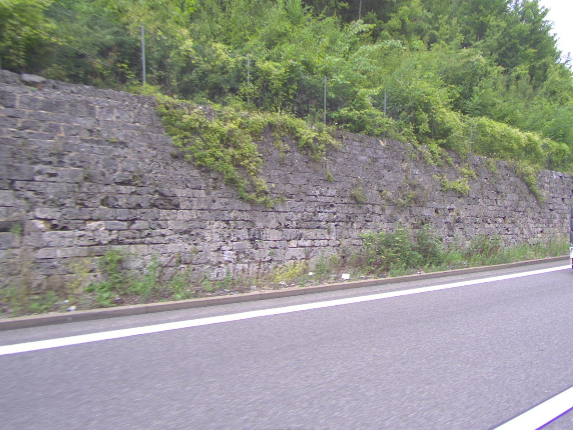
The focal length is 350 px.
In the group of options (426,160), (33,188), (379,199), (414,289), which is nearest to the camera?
(33,188)

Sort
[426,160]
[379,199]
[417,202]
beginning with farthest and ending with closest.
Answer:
[426,160]
[417,202]
[379,199]

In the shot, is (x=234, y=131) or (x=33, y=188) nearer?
(x=33, y=188)

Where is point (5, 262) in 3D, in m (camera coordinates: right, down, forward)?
(-4.26, 0.69, 5.32)

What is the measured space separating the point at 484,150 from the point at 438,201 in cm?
538

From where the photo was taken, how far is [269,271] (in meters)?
7.74

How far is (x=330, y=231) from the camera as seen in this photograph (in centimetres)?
896

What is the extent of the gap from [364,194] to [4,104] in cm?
815

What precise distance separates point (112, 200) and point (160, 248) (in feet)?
3.94

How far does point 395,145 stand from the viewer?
37.0 feet

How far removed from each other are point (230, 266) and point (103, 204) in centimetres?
264

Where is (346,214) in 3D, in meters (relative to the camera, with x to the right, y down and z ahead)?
(1.60, 0.00, 9.42)

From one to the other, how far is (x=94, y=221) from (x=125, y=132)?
1.79 m

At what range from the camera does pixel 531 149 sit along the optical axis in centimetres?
1782

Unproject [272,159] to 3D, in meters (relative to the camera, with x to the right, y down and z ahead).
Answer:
(-0.34, -1.30, 8.56)

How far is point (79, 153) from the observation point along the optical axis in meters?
6.42

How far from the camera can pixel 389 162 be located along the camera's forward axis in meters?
10.9

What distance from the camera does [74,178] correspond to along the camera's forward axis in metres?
6.25

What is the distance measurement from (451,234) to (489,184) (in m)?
3.75

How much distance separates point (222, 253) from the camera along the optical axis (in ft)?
24.0

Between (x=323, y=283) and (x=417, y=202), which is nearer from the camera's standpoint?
(x=323, y=283)

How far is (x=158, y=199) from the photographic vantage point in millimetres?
6929

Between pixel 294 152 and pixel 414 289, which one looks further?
pixel 294 152
